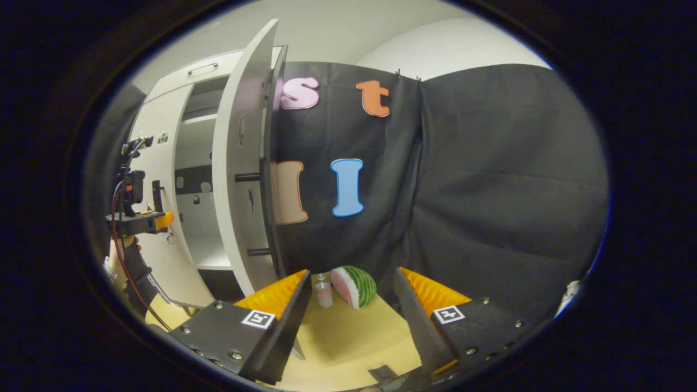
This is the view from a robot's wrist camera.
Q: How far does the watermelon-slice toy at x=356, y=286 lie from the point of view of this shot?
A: about 60.6 cm
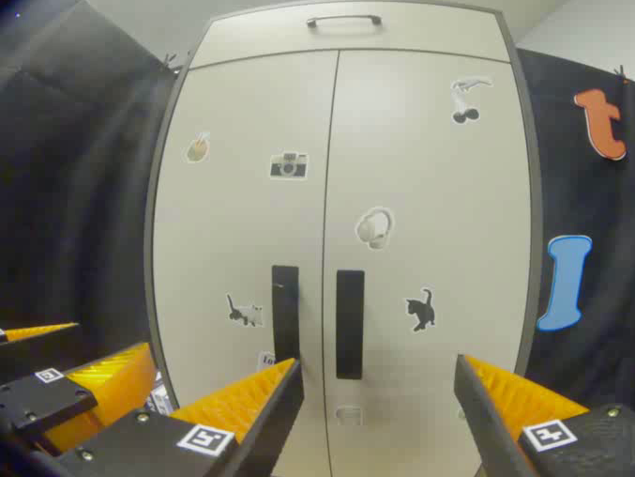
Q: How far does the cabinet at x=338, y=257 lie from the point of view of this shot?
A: about 32.4 cm
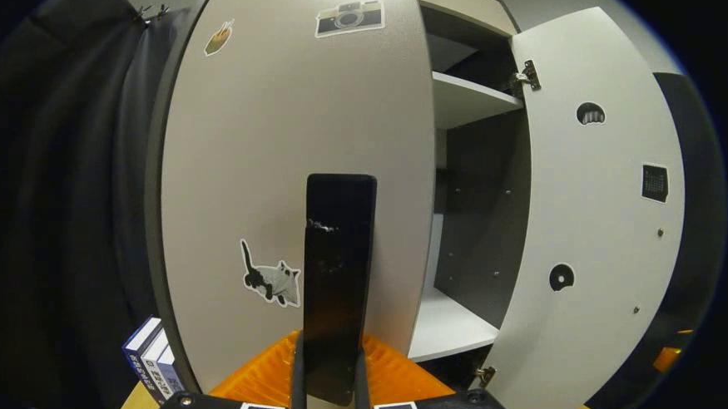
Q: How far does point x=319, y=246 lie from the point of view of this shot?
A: about 9.6 cm
